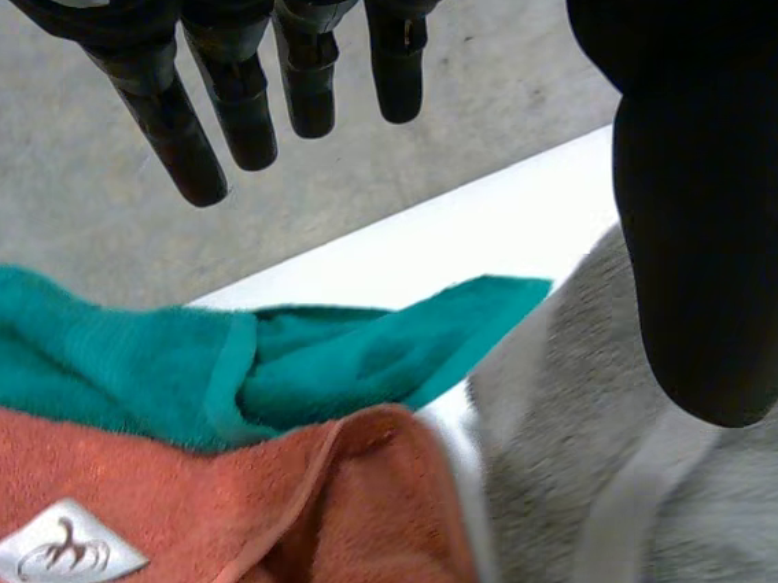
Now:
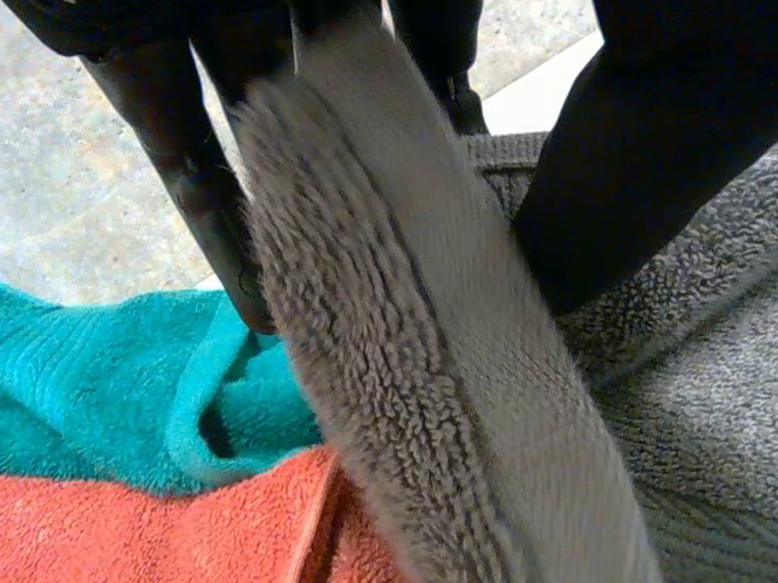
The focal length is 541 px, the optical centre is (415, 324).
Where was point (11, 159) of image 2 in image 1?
[38, 173]
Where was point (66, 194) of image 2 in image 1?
[80, 210]
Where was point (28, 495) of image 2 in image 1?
[88, 439]
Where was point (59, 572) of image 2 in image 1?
[118, 492]
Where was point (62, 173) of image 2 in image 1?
[81, 191]
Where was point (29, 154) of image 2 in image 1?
[55, 171]
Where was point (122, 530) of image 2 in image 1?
[162, 471]
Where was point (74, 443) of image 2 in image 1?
[128, 407]
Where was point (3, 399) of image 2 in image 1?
[66, 369]
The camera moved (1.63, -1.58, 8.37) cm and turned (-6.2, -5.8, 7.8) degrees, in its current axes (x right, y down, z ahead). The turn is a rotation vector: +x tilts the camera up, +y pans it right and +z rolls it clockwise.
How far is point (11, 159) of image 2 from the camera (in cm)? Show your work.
In image 1: (38, 173)
Lens distortion: small
Corrected for the turn = (38, 173) rotated by (6.2, 5.8, -7.8) degrees = (85, 168)
Disparity in x = 85 - 11 = 74 px
Pixels from centre = 85 - 415 = -330 px
Depth = (focal length * move right - pixels from centre * move ahead) / disparity = (541 * 1.63 - (-330) * 8.37) / 74 = (881.83 - (-2762.1)) / 74 = 3643.93 / 74 = 49.2 cm
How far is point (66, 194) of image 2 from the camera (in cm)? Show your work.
In image 1: (80, 210)
Lens distortion: small
Corrected for the turn = (80, 210) rotated by (6.2, 5.8, -7.8) degrees = (129, 198)
Disparity in x = 129 - 66 = 63 px
Pixels from centre = 129 - 415 = -286 px
Depth = (focal length * move right - pixels from centre * move ahead) / disparity = (541 * 1.63 - (-286) * 8.37) / 63 = (881.83 - (-2393.82)) / 63 = 3275.65 / 63 = 52.0 cm
